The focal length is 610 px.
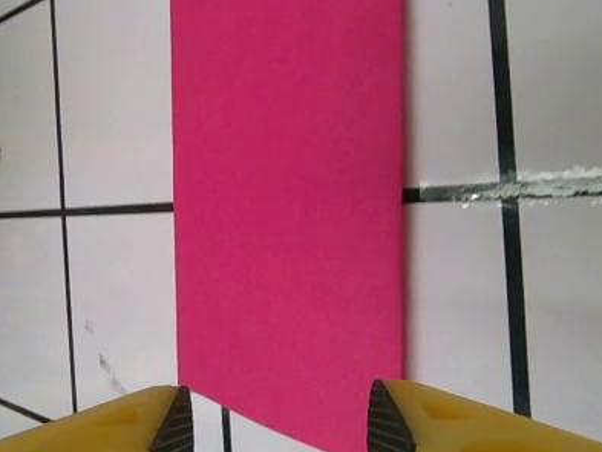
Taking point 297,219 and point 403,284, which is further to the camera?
point 297,219

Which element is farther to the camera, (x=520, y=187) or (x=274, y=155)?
(x=274, y=155)

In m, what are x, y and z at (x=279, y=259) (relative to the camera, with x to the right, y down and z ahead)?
(-0.007, 0.010, 0.187)

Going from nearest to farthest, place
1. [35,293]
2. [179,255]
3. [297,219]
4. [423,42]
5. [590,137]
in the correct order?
[590,137], [423,42], [297,219], [179,255], [35,293]

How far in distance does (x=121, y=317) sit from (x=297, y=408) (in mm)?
93

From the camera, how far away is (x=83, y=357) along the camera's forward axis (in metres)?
0.265

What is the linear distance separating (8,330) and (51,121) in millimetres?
117

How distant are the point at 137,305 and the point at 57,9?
0.137 m

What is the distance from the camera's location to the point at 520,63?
137 mm

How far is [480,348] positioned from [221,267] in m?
0.090

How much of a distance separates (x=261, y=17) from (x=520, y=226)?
10.0 cm

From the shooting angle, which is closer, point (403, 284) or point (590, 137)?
point (590, 137)

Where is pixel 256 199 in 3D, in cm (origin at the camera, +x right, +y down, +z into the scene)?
(-1.4, -0.8, 19.2)

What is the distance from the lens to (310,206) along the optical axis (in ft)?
0.584

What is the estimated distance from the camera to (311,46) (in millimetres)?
173

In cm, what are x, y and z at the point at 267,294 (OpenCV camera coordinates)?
(-1.1, 2.1, 19.2)

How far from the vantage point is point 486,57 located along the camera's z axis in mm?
142

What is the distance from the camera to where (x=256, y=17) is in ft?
0.608

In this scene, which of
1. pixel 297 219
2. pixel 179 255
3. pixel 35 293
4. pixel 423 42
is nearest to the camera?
pixel 423 42

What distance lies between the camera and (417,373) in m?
0.161

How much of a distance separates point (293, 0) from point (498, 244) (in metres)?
0.091

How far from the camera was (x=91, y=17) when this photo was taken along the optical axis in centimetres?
24.3

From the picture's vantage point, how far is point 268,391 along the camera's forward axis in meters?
0.195
